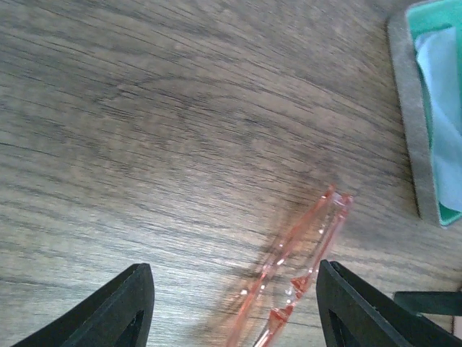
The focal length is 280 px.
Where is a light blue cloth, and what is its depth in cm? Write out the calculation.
Position in the image: (435, 46)
Edges: (435, 31), (448, 207)
Apparent size = √((448 - 435)² + (207 - 31)²) = 176 px
Physical size ≈ 12.3 cm
Distance from the camera = focal length · physical size / apparent size = 280 · 12.3 / 176 = 19.6 cm
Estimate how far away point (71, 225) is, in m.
0.145
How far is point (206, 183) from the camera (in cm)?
16.6
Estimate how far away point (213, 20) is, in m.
0.156
